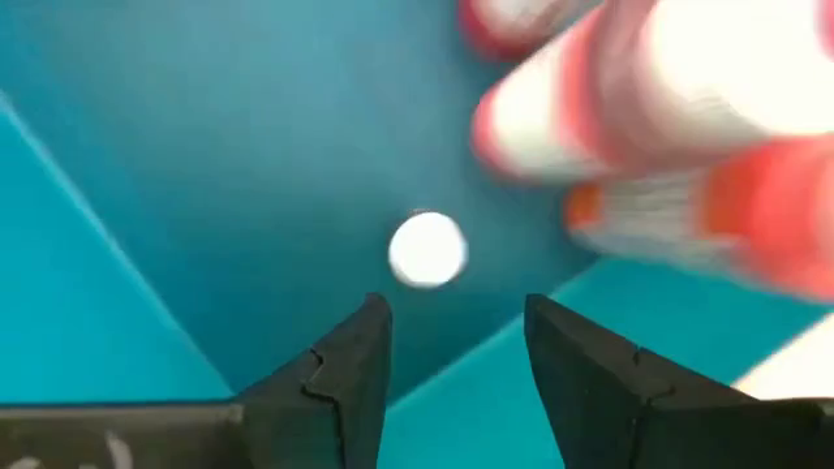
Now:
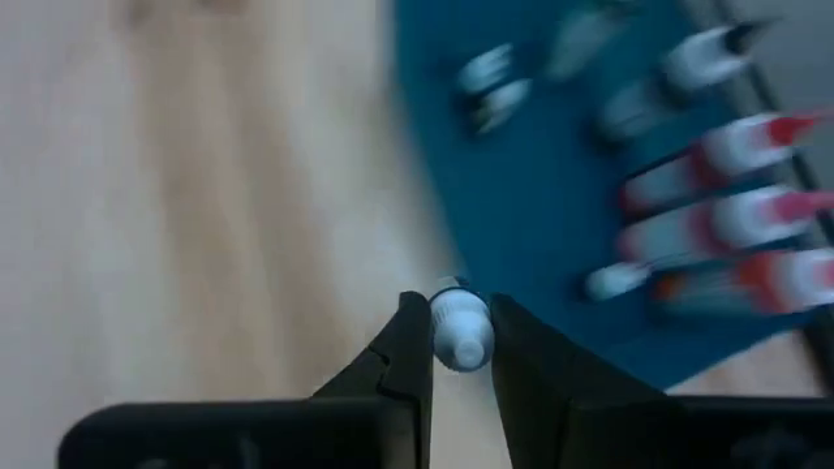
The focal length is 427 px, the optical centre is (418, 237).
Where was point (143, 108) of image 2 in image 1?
out of view
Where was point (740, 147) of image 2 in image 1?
out of view
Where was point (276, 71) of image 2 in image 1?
out of view
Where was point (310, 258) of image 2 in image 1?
out of view
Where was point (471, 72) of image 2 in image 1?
out of view
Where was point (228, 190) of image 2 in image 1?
out of view
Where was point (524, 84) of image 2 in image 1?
out of view
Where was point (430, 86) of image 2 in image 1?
out of view
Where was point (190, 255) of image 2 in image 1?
out of view
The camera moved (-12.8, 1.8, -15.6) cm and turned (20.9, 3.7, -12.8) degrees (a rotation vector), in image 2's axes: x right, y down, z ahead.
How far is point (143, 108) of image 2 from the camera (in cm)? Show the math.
Match in image 1: out of view, so can't triangulate
Depth ≈ 25.4 cm
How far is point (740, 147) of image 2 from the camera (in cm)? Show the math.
Match in image 1: out of view, so can't triangulate
Depth ≈ 23.1 cm
